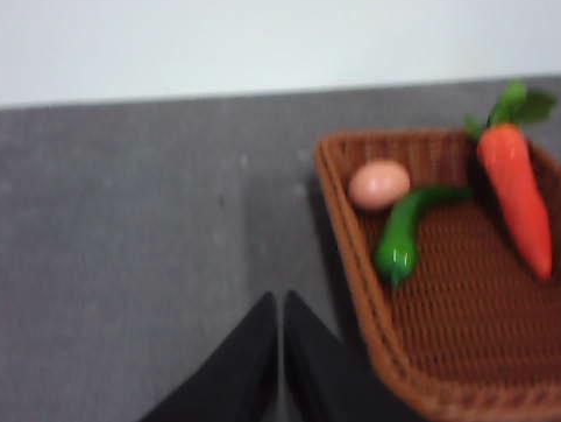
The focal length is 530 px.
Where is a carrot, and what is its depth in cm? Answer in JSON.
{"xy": [501, 148], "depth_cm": 45.1}
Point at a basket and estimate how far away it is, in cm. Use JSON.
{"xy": [490, 350], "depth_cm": 33.5}
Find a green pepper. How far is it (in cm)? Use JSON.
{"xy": [395, 257], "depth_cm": 37.0}
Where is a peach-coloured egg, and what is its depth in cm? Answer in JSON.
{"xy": [380, 183], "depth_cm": 45.3}
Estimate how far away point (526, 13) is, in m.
0.785
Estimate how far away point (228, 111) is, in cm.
72.8
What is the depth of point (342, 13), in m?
0.743
